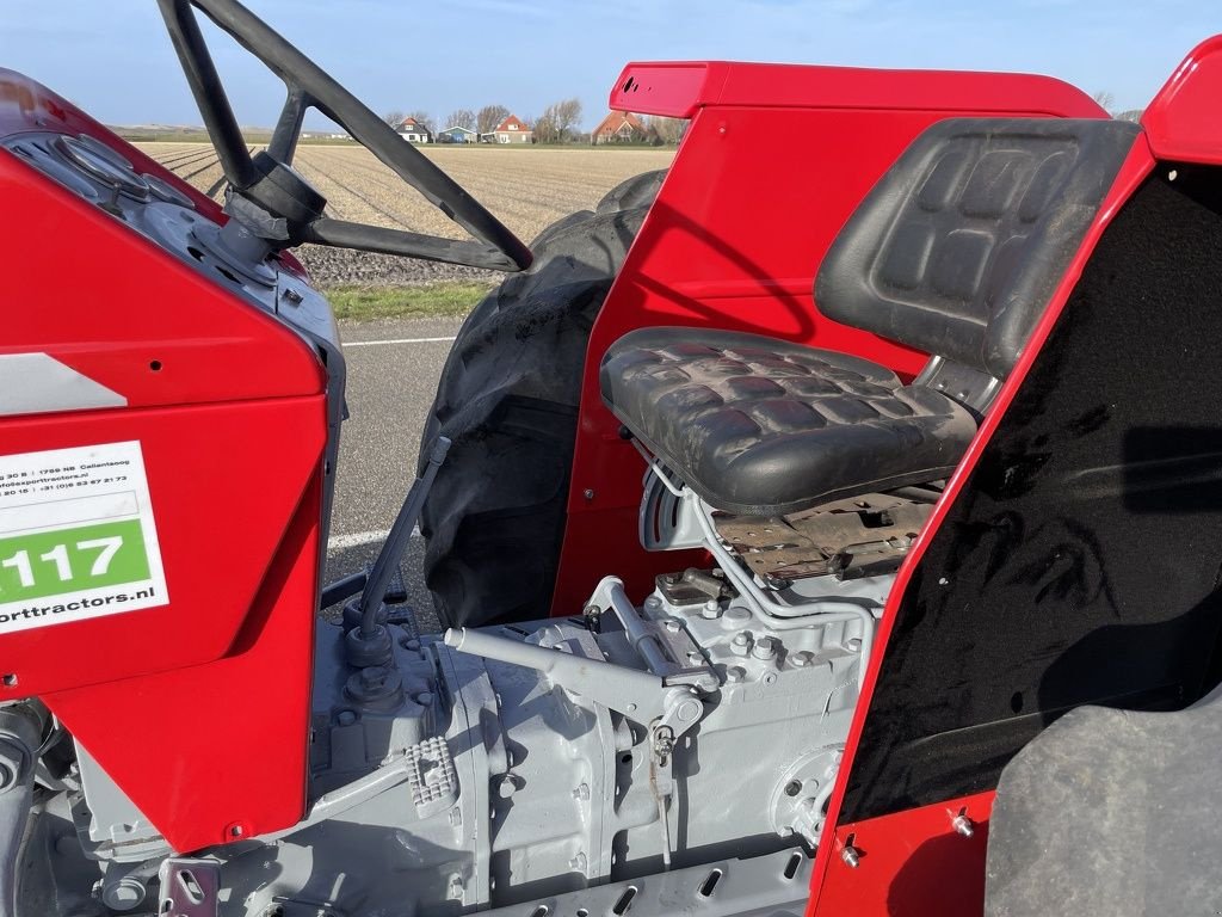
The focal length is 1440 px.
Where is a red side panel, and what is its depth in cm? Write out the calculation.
Location: (753, 244)
Edge pixels: (553, 610), (870, 72)
Size in pixels = √((870 − 553)² + (610 − 72)²) = 624 px
Actual size ≈ 85.5 cm
Depth = focal length × actual size ÷ size in pixels = 1440 × 85.5 ÷ 624 = 197.3 cm
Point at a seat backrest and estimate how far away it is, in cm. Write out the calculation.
Location: (971, 235)
Edge pixels: (845, 322), (1128, 122)
Size in pixels = √((1128 − 845)² + (322 − 122)²) = 347 px
Actual size ≈ 45.7 cm
Depth = focal length × actual size ÷ size in pixels = 1440 × 45.7 ÷ 347 = 189.6 cm
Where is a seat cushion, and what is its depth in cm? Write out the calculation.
Location: (777, 419)
Edge pixels: (602, 383), (964, 449)
Size in pixels = √((964 − 602)² + (449 − 383)²) = 368 px
Actual size ≈ 44.5 cm
Depth = focal length × actual size ÷ size in pixels = 1440 × 44.5 ÷ 368 = 174.1 cm
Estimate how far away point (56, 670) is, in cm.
138.7
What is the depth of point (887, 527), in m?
1.838
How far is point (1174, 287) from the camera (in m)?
1.504
